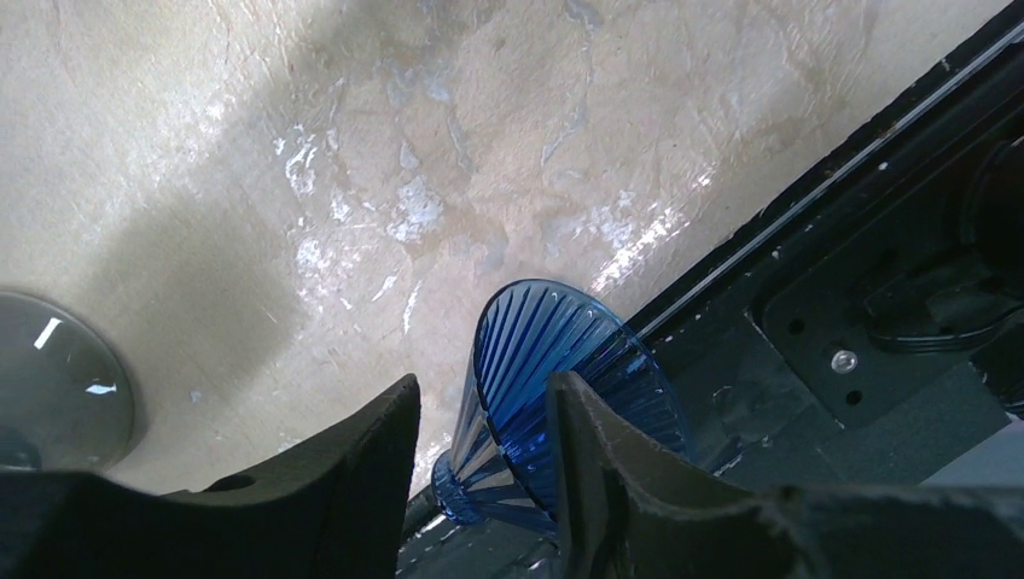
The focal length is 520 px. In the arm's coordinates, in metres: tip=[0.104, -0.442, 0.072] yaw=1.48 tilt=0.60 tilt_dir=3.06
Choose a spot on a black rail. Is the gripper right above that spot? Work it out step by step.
Black rail: at (845, 243)
Where the gripper would land: (498, 328)
Offset right in the image ≈ 0.125 m
Offset up in the image ≈ 0.034 m
Image right, in the arm's axes = (cos(yaw), sin(yaw)) = (cos(1.48), sin(1.48)) = (0.091, 0.996)
Image up, in the arm's axes = (-sin(yaw), cos(yaw)) = (-0.996, 0.091)
Move = offset right × image right + offset up × image up = 0.125 × (0.091, 0.996) + 0.034 × (-0.996, 0.091) = (-0.022, 0.128) m
Target = tip + move = (0.104, -0.442) + (-0.022, 0.128) = (0.082, -0.314) m
Distance to move = √((-0.022)² + 0.128²) = 0.130 m
Lined up (within 0.02 m)? 0.130 ≥ 0.02, so no
